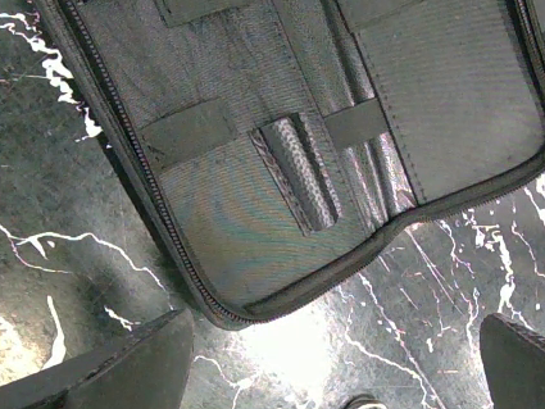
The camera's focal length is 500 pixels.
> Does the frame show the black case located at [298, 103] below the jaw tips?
nope
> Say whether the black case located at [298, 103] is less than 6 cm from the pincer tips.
nope
